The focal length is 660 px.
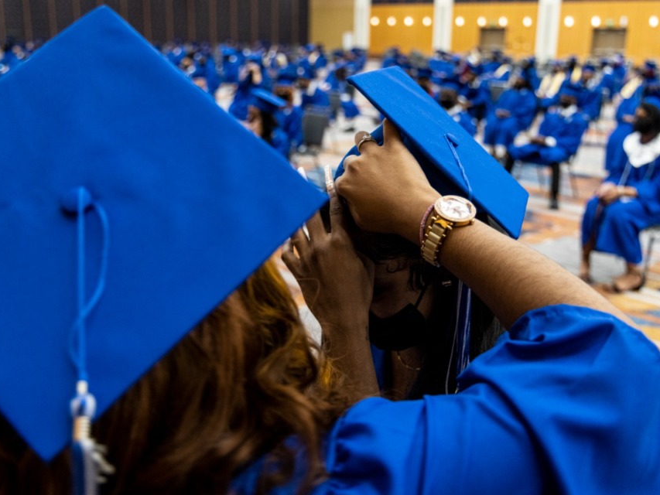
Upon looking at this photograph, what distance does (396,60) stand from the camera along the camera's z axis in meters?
19.1

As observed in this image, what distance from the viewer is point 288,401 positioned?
694 mm

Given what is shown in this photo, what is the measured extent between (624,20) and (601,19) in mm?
924

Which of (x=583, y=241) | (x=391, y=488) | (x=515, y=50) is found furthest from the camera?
(x=515, y=50)

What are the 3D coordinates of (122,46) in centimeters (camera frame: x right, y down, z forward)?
(-25, -24, 79)

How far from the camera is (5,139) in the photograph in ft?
2.45

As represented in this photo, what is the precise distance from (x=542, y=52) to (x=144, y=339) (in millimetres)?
32668

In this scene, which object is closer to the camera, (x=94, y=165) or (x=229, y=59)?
(x=94, y=165)

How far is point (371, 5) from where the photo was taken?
35098 mm

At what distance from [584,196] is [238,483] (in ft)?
27.6

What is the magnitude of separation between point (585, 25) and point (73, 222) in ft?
106

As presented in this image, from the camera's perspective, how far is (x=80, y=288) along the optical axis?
68 cm

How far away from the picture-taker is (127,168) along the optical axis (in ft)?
2.40

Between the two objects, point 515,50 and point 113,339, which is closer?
point 113,339

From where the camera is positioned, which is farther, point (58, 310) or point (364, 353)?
point (364, 353)

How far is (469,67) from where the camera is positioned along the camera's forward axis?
55.2 ft

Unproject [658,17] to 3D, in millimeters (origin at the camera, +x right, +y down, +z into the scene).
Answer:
(13807, -9688, 27503)

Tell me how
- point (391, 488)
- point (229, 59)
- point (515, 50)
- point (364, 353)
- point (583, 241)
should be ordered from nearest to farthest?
point (391, 488) < point (364, 353) < point (583, 241) < point (229, 59) < point (515, 50)

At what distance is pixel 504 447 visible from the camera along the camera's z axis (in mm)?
676

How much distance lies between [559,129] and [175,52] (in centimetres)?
1787

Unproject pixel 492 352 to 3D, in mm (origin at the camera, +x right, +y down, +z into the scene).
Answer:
(196, 126, 791)

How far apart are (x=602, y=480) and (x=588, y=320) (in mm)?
173

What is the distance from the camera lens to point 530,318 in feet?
2.57
